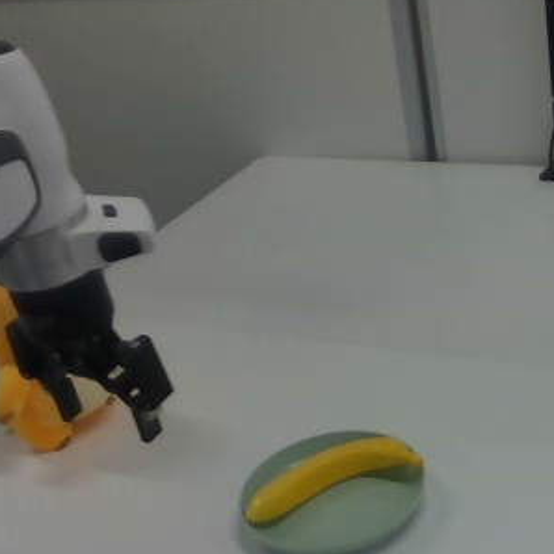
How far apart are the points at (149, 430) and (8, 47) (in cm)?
33.0
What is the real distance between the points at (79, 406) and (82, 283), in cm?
17.1
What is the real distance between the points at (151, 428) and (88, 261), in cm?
16.4
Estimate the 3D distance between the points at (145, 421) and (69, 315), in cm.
11.9
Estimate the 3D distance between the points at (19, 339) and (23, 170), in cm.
22.3
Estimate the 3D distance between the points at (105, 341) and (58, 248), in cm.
9.6
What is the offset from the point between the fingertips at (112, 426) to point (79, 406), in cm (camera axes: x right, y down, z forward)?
-3.6, -1.8, 2.0
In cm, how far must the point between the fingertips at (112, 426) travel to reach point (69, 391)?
5.1
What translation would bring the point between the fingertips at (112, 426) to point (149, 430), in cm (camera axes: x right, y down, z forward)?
4.2, 0.3, -3.7
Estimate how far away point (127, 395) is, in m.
0.946
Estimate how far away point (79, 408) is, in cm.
102.9
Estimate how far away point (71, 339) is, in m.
0.907
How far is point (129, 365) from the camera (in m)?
0.917
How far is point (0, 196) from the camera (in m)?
0.769
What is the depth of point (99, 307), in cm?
91.3
